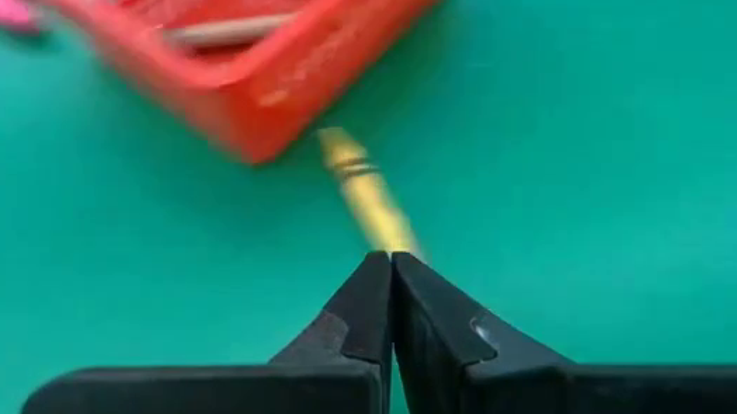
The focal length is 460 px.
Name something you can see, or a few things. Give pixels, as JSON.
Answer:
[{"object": "red tray", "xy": [273, 72]}]

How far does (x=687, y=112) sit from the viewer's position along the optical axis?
19.0 cm

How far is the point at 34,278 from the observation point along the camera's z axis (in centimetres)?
12.9

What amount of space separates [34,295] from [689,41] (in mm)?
278

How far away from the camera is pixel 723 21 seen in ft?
0.721

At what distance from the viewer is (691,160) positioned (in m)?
0.178

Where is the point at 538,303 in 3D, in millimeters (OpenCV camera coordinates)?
(53, 30, 146)

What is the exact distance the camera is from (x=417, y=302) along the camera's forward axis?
0.080 m

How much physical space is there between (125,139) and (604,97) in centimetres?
18.6

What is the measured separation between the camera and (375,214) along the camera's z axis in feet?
0.500

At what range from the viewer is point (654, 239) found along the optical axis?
0.161 metres

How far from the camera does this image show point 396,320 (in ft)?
0.294

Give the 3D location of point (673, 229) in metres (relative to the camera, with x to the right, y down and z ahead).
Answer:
(0.107, 0.008, 0.164)

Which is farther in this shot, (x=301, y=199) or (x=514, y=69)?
(x=514, y=69)

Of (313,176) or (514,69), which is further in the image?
(514,69)

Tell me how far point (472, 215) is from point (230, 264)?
81mm

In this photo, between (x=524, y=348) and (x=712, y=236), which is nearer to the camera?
(x=524, y=348)

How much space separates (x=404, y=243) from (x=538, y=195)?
53mm
